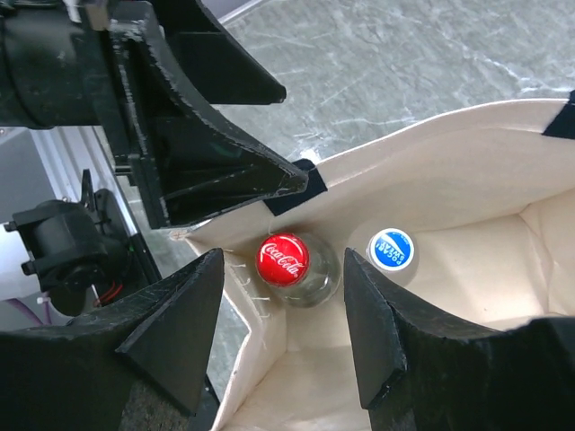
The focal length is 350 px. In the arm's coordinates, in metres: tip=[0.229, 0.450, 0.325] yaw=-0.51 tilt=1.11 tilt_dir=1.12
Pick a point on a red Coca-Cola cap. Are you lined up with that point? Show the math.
Red Coca-Cola cap: at (282, 259)
Where the gripper would land if lowered straight down: (289, 262)
Gap right in the image ≈ -0.003 m
Gap up in the image ≈ 0.002 m
Image right, in the arm's axes = (cos(yaw), sin(yaw)) = (cos(-0.51), sin(-0.51)) = (0.873, -0.488)
Image up, in the arm's axes = (-sin(yaw), cos(yaw)) = (0.488, 0.873)
Move = gap right × image right + gap up × image up = -0.003 × (0.873, -0.488) + 0.002 × (0.488, 0.873) = (-0.002, 0.003) m
Goal = tip + move = (0.229, 0.450) + (-0.002, 0.003) = (0.227, 0.453) m
Distance to move = √((-0.002)² + 0.003²) = 0.004 m
Lined up (within 0.02 m)? 0.004 < 0.02, so yes
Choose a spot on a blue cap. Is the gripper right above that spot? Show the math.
Blue cap: at (390, 250)
Where the gripper would land if lowered straight down: (289, 262)
Gap right in the image ≈ 0.058 m
Gap up in the image ≈ 0.014 m
Image right, in the arm's axes = (cos(yaw), sin(yaw)) = (cos(-0.51), sin(-0.51)) = (0.873, -0.488)
Image up, in the arm's axes = (-sin(yaw), cos(yaw)) = (0.488, 0.873)
Move = gap right × image right + gap up × image up = 0.058 × (0.873, -0.488) + 0.014 × (0.488, 0.873) = (0.057, -0.016) m
Goal = tip + move = (0.229, 0.450) + (0.057, -0.016) = (0.286, 0.434) m
Distance to move = √(0.057² + (-0.016)²) = 0.059 m
Lined up (within 0.02 m)? 0.059 ≥ 0.02, so no
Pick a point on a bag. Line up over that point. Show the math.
Bag: at (480, 186)
Where the gripper would land if lowered straight down: (289, 262)
Gap right in the image ≈ 0.147 m
Gap up in the image ≈ 0.078 m
Image right, in the arm's axes = (cos(yaw), sin(yaw)) = (cos(-0.51), sin(-0.51)) = (0.873, -0.488)
Image up, in the arm's axes = (-sin(yaw), cos(yaw)) = (0.488, 0.873)
Move = gap right × image right + gap up × image up = 0.147 × (0.873, -0.488) + 0.078 × (0.488, 0.873) = (0.166, -0.004) m
Goal = tip + move = (0.229, 0.450) + (0.166, -0.004) = (0.395, 0.446) m
Distance to move = √(0.166² + (-0.004)²) = 0.166 m
Lined up before moving (within 0.02 m)? 0.166 ≥ 0.02, so no
